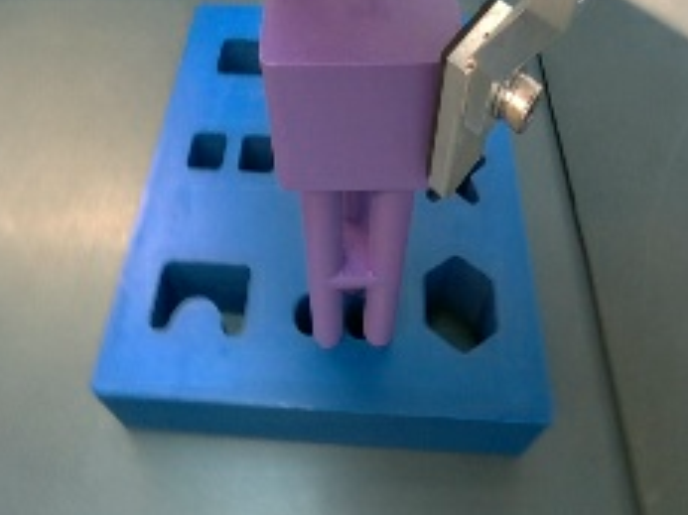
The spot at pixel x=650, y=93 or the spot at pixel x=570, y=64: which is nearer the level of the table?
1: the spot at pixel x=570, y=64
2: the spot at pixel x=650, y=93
1
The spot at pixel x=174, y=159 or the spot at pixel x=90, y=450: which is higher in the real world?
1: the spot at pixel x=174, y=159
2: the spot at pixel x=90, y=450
1
